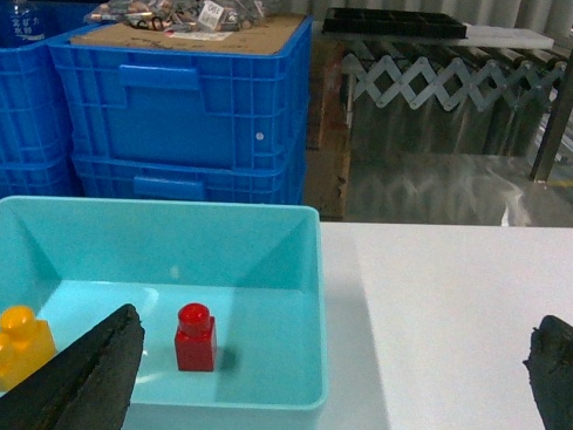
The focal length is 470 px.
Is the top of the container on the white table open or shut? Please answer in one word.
Open
What's the z-distance of the spot at (x=273, y=100) from the camera? Reply in plain English.
Along the camera's viewing axis, the spot at (x=273, y=100) is 610 millimeters out.
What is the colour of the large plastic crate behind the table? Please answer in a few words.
Blue
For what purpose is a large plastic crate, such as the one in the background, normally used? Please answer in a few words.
Storing or transporting items
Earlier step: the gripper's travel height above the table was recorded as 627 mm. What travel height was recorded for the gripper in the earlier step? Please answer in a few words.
627 mm
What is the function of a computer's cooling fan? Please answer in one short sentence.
It moves air to carry heat away from the computer's components.
